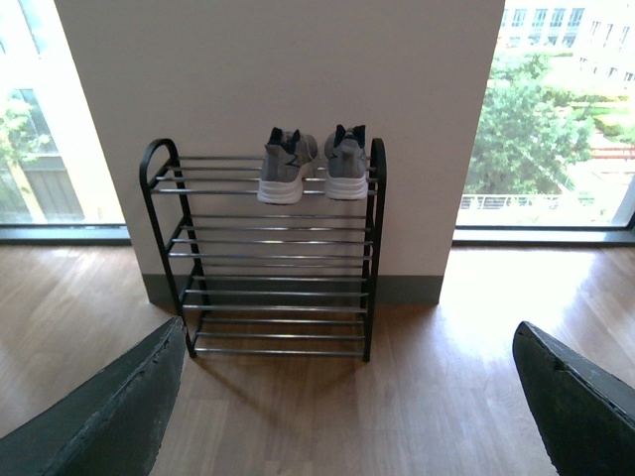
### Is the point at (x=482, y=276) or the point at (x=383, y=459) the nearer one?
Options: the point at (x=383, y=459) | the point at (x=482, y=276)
the point at (x=383, y=459)

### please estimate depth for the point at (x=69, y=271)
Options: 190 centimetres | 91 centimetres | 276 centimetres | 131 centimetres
131 centimetres

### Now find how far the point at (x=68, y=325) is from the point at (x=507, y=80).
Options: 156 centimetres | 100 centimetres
156 centimetres

